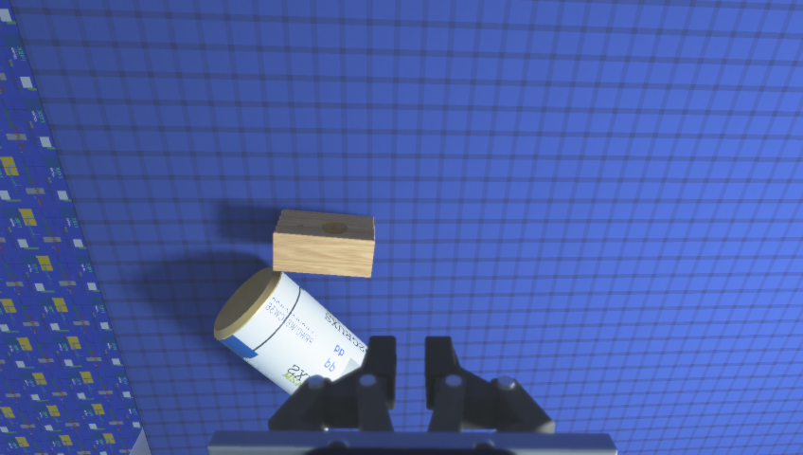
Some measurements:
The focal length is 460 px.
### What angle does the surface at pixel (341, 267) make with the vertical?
~90°

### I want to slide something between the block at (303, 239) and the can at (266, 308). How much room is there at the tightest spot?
~0.8 centimeters

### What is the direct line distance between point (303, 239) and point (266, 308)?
~5.3 centimeters

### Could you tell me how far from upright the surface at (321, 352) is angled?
~46°

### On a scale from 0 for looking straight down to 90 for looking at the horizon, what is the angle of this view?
~27°

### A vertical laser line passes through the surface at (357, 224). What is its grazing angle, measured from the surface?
~0°

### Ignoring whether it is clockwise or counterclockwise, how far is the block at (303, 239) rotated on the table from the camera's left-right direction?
~7°

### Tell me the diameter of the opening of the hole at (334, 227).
~1.9 centimeters

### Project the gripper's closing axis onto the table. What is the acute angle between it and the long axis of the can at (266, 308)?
~52°

